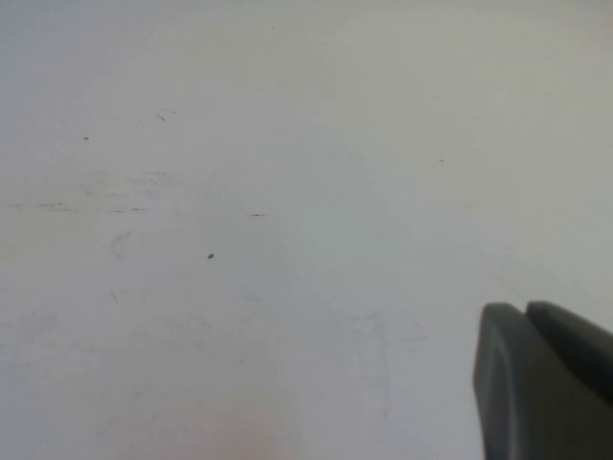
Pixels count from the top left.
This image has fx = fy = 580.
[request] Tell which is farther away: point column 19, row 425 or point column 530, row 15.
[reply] point column 530, row 15
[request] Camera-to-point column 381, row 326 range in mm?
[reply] 303 mm
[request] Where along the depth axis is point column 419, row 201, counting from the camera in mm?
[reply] 386 mm
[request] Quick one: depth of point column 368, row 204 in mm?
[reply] 384 mm
